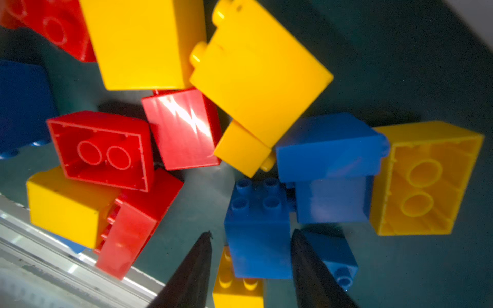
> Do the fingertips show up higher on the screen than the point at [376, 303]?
yes
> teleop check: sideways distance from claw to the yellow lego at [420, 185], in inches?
right: 3.2 inches
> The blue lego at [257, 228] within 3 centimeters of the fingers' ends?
yes
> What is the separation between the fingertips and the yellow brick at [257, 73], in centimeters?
approximately 8.1 centimeters
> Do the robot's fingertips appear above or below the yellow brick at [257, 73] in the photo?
below
